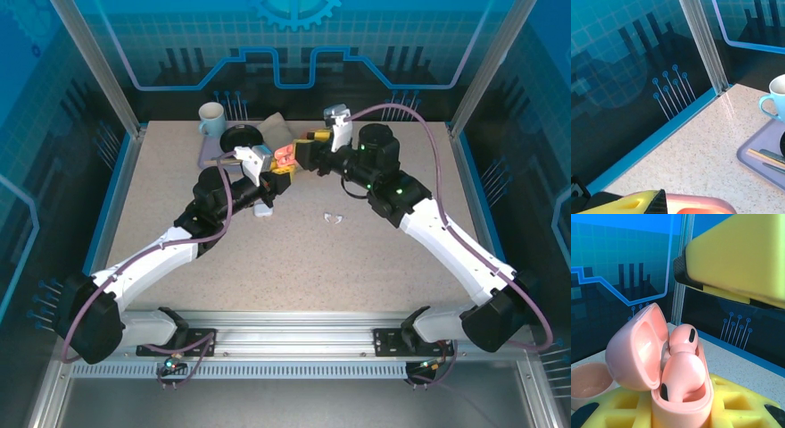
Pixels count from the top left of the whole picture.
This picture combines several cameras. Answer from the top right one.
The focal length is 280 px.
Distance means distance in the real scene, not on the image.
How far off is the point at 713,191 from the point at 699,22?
481 millimetres

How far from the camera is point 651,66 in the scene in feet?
2.585

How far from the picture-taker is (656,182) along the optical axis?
2.187 feet

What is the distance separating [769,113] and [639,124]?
0.375 metres

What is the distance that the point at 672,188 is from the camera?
24.89 inches

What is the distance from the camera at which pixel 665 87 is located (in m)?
0.832

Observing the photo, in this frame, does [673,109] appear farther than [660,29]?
Yes

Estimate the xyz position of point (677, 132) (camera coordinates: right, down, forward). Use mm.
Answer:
(0, 71, 788)

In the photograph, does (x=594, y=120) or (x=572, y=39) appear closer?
(x=572, y=39)

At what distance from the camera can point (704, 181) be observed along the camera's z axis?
610 millimetres

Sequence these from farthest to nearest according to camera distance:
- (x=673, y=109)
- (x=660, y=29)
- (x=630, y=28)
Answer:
(x=673, y=109), (x=660, y=29), (x=630, y=28)

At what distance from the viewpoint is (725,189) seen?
566 mm

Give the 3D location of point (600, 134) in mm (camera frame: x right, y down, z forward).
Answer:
(-199, 72, 761)

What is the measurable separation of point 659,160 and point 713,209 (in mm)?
620

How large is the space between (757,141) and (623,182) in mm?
343

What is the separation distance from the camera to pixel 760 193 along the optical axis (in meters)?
0.526

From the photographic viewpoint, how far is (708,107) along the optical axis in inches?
32.44
